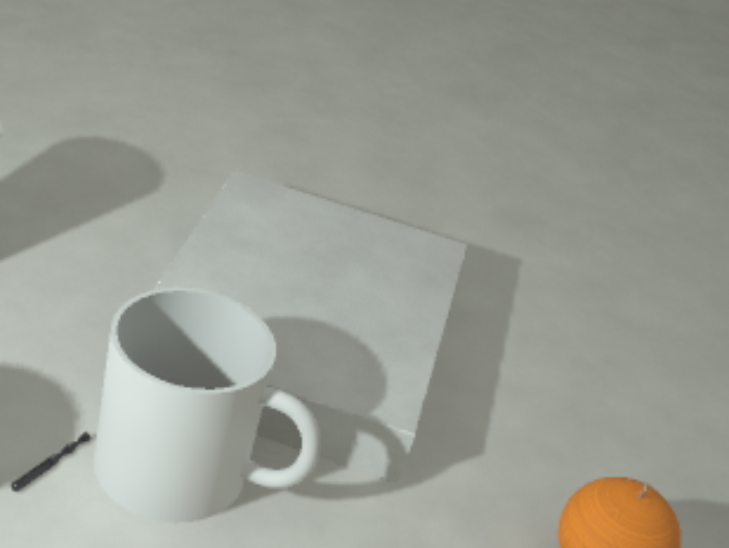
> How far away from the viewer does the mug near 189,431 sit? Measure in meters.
I'd estimate 0.547 meters.
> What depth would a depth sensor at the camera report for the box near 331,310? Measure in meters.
0.707 meters.
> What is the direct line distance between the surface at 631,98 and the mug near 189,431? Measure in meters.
That's roughly 0.795 meters.
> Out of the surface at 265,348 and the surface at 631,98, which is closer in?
That would be the surface at 265,348.
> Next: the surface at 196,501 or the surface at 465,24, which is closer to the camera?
That would be the surface at 196,501.
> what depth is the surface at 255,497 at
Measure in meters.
About 0.614 meters from the camera.
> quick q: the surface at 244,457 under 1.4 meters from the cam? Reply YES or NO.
YES
